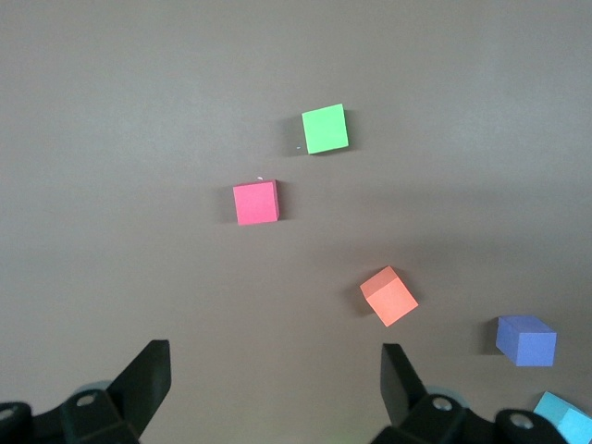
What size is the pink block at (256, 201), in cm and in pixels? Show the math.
True size ≈ 6.1 cm
Edge pixels: (254, 182), (259, 223)
Size in pixels = sqrt((259 - 254)^2 + (223 - 182)^2) = 41 px
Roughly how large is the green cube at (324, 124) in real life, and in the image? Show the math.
True size ≈ 6.0 cm
Edge pixels: (321, 108), (329, 150)
Size in pixels = sqrt((329 - 321)^2 + (150 - 108)^2) = 43 px
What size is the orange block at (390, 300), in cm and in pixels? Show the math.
True size ≈ 7.8 cm
Edge pixels: (373, 276), (402, 316)
Size in pixels = sqrt((402 - 373)^2 + (316 - 276)^2) = 49 px
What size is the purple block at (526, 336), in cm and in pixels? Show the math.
True size ≈ 8.6 cm
Edge pixels: (526, 315), (526, 365)
Size in pixels = 365 - 315 = 50 px
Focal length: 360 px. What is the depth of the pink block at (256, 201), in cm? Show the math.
Distance from the camera = focal length * true size / size in pixels = 360 * 6.1 / 41 = 53.6 cm
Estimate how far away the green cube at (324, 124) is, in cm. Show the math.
Distance from the camera = focal length * true size / size in pixels = 360 * 6.0 / 43 = 50.2 cm
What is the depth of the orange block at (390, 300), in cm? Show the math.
Distance from the camera = focal length * true size / size in pixels = 360 * 7.8 / 49 = 57.3 cm
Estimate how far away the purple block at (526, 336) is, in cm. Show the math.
Distance from the camera = focal length * true size / size in pixels = 360 * 8.6 / 50 = 61.9 cm
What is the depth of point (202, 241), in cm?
61.2
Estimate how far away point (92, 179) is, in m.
0.594
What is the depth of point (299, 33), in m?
0.547
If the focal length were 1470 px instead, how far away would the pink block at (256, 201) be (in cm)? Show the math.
Distance from the camera = focal length * true size / size in pixels = 1470 * 6.1 / 41 = 218.7 cm
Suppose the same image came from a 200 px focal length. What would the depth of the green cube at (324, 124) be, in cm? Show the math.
Distance from the camera = focal length * true size / size in pixels = 200 * 6.0 / 43 = 27.9 cm
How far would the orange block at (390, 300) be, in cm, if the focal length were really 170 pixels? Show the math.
Distance from the camera = focal length * true size / size in pixels = 170 * 7.8 / 49 = 27.1 cm
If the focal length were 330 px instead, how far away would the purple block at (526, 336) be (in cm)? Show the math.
Distance from the camera = focal length * true size / size in pixels = 330 * 8.6 / 50 = 56.8 cm
